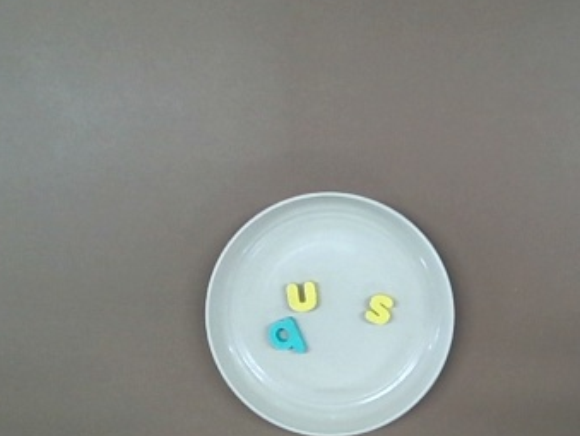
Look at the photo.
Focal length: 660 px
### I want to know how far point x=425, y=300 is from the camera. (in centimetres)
approx. 52.6 cm

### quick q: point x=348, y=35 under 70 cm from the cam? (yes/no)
yes

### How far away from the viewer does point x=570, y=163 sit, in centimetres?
approx. 51.6 cm

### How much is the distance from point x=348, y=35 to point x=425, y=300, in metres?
approx. 0.222 m

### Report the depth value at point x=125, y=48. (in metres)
approx. 0.564 m

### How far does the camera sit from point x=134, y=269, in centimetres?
approx. 57.2 cm

